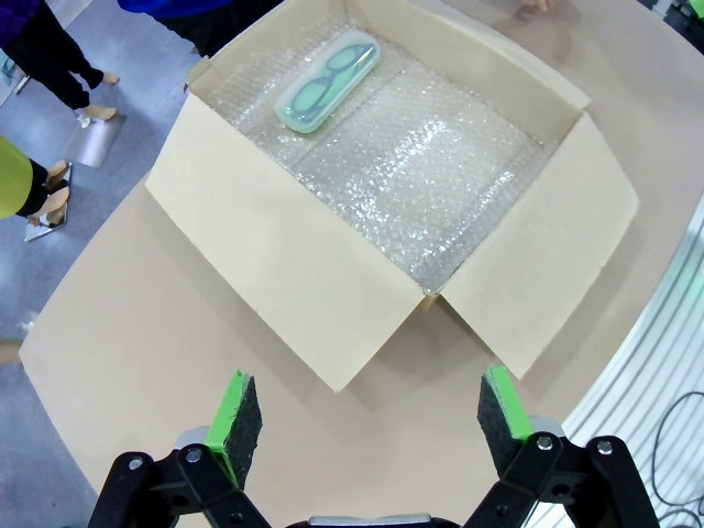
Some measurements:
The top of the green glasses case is 36 mm above the table.
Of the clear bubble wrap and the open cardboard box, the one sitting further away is the clear bubble wrap.
